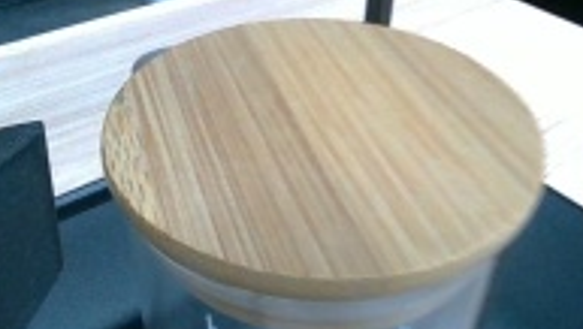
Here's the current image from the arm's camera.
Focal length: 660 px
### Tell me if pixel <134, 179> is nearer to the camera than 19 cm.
Yes.

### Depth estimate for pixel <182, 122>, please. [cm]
10.1 cm.

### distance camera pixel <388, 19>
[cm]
32.8 cm.

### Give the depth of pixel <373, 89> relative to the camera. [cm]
10.9 cm.

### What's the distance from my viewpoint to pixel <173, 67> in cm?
11.4 cm.

